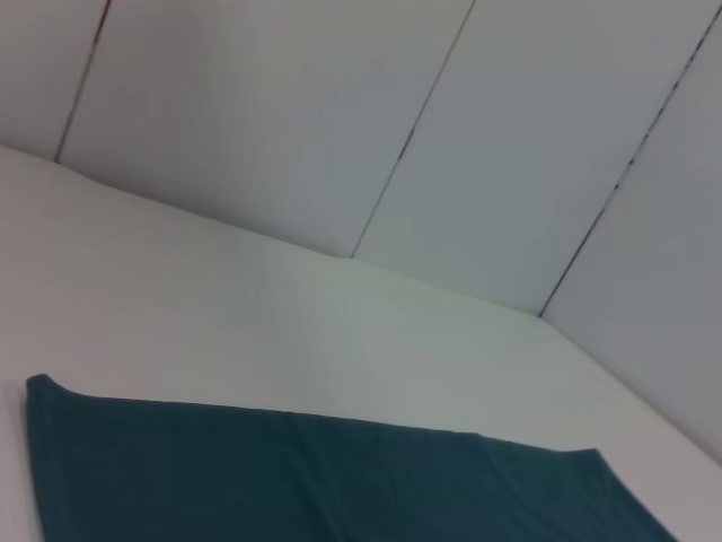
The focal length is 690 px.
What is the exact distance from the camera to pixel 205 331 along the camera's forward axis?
22.61 inches

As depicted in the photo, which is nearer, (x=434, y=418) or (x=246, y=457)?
(x=246, y=457)

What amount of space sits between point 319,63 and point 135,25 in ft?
0.701

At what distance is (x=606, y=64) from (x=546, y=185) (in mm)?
188

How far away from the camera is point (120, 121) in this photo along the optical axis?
2.558ft

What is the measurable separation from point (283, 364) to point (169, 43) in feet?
1.324

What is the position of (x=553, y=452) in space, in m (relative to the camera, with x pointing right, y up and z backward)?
(0.192, -0.170, -0.666)

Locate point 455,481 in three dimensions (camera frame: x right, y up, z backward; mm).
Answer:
(77, -156, -525)

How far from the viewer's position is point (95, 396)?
0.423 meters

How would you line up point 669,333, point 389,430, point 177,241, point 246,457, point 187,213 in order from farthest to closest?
1. point 669,333
2. point 187,213
3. point 177,241
4. point 389,430
5. point 246,457

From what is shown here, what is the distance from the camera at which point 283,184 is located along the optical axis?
0.886 m

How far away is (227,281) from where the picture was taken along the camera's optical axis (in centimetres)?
69.4

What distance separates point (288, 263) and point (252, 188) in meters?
0.114

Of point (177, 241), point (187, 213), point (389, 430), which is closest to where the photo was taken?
point (389, 430)

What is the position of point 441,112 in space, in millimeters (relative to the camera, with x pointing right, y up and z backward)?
(118, 220, -930)

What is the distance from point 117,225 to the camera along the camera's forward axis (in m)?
0.701

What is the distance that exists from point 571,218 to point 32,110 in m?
0.783

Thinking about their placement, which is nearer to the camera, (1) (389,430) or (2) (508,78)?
(1) (389,430)

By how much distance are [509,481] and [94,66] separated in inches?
23.42

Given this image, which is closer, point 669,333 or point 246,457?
point 246,457

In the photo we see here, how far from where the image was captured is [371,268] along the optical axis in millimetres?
975

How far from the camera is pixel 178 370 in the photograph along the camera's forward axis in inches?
19.56

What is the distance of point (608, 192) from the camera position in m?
1.108
